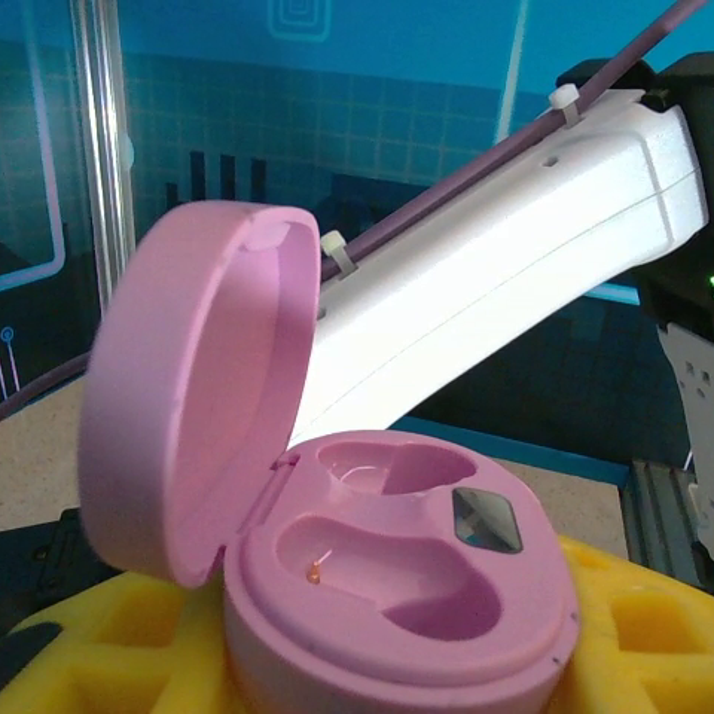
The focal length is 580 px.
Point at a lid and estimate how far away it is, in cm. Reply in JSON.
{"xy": [150, 400], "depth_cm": 4.8}
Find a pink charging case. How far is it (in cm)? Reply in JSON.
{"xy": [393, 571], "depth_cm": 6.6}
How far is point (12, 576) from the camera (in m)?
0.20
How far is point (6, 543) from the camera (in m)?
0.22
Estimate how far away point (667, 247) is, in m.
0.21
